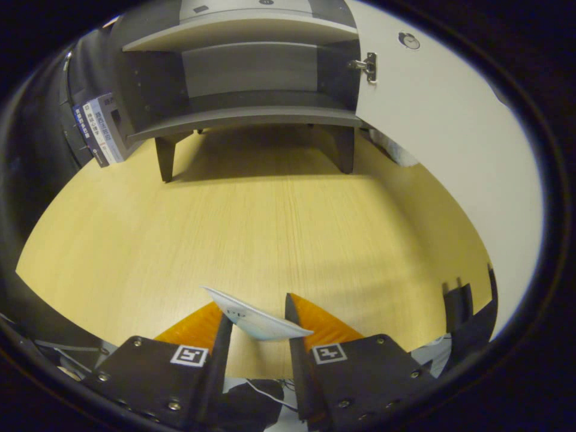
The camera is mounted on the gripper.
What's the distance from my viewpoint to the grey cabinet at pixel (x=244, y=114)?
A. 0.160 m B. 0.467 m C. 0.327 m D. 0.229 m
D

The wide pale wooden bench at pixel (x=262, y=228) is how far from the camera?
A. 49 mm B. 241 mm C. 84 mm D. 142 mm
B

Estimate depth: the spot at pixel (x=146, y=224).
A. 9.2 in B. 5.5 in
A

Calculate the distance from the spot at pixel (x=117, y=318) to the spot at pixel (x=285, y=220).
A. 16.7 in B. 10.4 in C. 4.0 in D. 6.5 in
B

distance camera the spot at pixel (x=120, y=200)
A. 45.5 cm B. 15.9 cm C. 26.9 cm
C

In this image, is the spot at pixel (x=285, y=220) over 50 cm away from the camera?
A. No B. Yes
A

